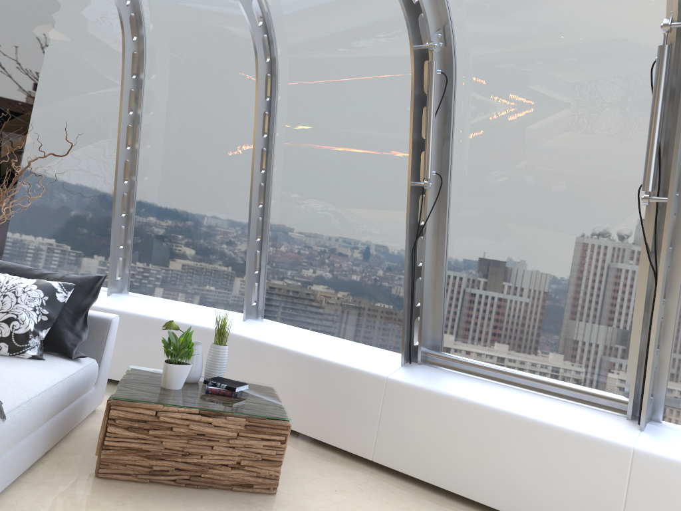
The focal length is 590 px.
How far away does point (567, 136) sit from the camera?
3.61 meters

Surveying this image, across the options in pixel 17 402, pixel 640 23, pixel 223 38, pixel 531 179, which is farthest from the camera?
pixel 223 38

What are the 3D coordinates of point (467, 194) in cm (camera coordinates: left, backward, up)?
(-87, -405, 42)

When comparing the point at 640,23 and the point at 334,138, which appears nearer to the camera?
the point at 640,23

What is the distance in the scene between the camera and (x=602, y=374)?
3.69 meters

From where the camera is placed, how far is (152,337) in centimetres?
494

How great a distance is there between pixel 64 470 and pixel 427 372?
2.30 meters

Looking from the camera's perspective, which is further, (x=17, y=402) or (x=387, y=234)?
(x=387, y=234)

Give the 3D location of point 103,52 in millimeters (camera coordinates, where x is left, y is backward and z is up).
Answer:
(2003, -4982, 1716)

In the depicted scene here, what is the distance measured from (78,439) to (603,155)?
357cm

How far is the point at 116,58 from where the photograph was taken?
16.4 ft

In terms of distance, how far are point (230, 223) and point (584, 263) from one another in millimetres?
2983

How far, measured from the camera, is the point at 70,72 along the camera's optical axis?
506cm

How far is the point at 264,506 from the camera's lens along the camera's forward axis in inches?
121

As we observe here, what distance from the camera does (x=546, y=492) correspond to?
3.35 m

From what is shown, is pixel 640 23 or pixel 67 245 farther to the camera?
pixel 67 245

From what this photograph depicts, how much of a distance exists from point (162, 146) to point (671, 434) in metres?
4.33

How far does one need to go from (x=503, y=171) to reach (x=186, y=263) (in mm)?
2967

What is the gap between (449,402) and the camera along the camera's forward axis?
375 cm

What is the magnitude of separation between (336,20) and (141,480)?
3272 mm

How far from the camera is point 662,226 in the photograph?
11.0 feet

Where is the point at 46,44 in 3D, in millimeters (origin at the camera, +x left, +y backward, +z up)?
(2501, -5013, 1795)

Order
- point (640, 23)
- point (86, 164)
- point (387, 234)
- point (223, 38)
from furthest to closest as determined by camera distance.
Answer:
point (86, 164)
point (223, 38)
point (387, 234)
point (640, 23)
